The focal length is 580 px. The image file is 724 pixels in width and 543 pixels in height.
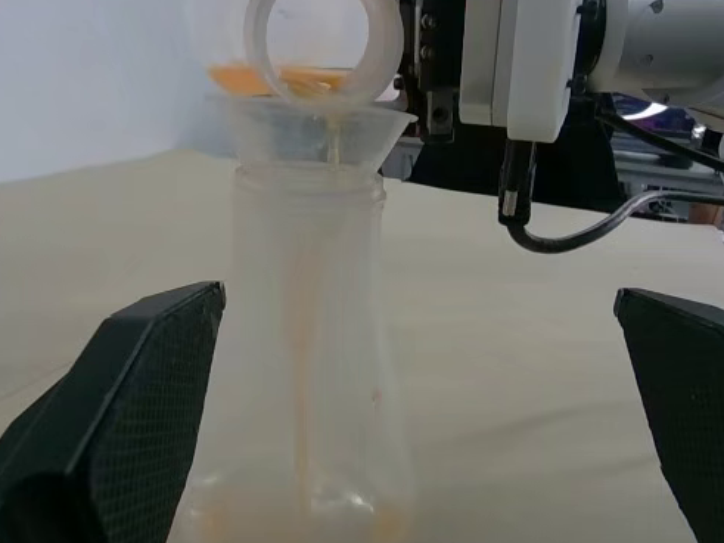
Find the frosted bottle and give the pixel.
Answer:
[310, 357]

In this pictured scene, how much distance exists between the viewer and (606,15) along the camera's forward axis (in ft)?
0.644

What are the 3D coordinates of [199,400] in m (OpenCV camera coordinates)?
(-0.025, 0.020, 0.089)

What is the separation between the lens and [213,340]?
98mm

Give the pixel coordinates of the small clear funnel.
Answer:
[319,137]

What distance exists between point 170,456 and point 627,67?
205 mm

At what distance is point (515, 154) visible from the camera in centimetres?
18.9

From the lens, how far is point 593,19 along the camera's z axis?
7.61 inches

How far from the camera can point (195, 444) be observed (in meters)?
0.086

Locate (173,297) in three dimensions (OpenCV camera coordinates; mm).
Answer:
(-29, 4, 90)

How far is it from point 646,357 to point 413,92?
134 mm

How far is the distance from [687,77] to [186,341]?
0.217 metres

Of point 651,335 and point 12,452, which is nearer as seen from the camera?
point 12,452

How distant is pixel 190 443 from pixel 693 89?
0.230 metres

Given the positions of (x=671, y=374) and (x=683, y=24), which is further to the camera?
(x=683, y=24)

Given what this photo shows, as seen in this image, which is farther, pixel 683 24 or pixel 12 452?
pixel 683 24

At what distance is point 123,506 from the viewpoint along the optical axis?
6.4cm

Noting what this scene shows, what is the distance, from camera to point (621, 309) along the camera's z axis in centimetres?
9.9

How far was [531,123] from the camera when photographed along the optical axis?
165mm
